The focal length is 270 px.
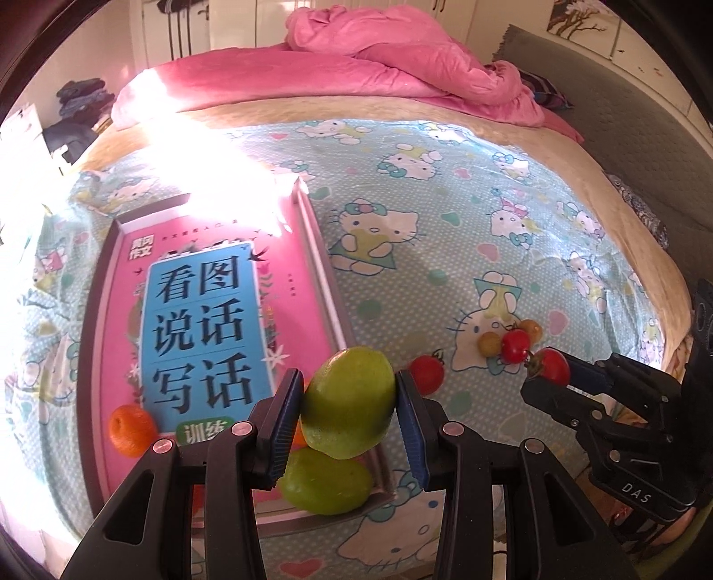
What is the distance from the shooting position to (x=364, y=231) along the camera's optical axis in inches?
11.10

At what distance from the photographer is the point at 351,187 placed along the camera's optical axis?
12.59 inches

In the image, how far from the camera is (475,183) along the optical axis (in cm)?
37.0

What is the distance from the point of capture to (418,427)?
0.263ft

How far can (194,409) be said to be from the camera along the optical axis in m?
0.165

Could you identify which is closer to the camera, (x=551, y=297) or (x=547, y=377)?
(x=547, y=377)

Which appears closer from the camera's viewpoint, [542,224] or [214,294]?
[214,294]

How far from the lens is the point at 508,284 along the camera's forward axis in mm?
270

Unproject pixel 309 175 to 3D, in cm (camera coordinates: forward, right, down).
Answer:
(32.5, -5.3, -16.8)

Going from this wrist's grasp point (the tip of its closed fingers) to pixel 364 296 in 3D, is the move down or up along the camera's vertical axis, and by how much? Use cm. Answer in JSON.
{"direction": "up", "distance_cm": 4.2}

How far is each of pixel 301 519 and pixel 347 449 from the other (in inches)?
3.16

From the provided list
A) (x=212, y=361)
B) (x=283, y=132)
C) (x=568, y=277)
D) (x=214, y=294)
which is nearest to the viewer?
(x=212, y=361)

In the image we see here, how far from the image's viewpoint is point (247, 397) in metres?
0.177

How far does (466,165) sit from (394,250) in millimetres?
267

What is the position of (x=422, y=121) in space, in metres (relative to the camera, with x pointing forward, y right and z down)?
(0.440, 0.141, -0.361)

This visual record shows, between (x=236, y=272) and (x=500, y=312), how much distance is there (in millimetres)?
257

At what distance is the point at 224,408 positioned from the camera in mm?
170

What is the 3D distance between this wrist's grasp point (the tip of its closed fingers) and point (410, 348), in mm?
103

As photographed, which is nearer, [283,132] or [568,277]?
[568,277]

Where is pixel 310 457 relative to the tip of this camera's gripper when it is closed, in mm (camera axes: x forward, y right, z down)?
(6, -23, 50)

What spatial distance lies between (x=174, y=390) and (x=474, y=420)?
0.772 feet

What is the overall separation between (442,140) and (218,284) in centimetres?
47.6

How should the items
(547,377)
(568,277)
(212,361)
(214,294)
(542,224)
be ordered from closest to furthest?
(547,377), (212,361), (214,294), (568,277), (542,224)

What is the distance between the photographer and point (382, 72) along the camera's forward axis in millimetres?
527

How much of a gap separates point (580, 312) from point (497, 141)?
494mm

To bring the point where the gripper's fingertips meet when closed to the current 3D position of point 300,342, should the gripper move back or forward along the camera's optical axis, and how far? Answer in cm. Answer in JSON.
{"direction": "forward", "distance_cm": 7.3}

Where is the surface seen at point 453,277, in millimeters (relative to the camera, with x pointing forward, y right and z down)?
(265, 104, -29)
